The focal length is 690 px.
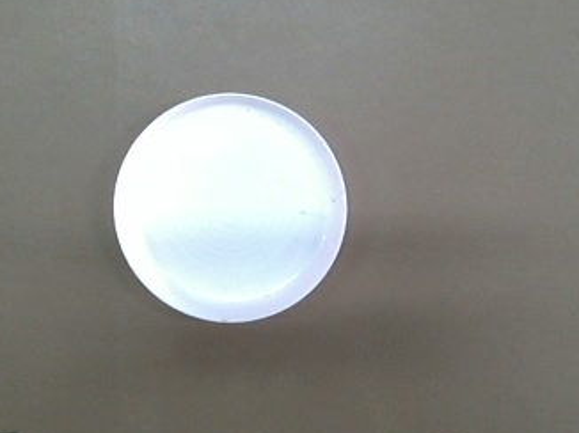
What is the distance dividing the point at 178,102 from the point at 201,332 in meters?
0.193

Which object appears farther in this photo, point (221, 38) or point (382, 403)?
point (382, 403)

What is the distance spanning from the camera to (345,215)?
1.816 feet

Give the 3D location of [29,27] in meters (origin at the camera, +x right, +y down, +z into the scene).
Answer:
(-0.205, -0.149, 0.533)

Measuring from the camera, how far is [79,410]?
587 millimetres

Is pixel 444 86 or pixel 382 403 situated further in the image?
pixel 382 403

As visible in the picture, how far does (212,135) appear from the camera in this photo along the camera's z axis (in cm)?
55.3

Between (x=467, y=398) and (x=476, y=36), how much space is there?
308 mm

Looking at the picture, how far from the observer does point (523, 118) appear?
56.6cm

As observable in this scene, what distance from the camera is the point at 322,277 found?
57.8cm

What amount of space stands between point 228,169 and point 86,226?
0.414 ft

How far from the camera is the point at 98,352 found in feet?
1.902

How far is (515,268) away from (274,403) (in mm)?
236

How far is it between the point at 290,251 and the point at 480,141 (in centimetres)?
18.0

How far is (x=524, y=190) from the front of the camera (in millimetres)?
576

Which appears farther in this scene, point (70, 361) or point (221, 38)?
point (70, 361)

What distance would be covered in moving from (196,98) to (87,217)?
0.135 m

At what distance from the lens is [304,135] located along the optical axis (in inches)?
21.61

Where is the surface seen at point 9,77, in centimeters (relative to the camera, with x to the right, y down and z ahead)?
(-22.3, -11.1, 53.8)

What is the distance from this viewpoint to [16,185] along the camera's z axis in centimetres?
55.3

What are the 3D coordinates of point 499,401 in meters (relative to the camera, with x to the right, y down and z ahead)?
(0.183, 0.162, 0.605)
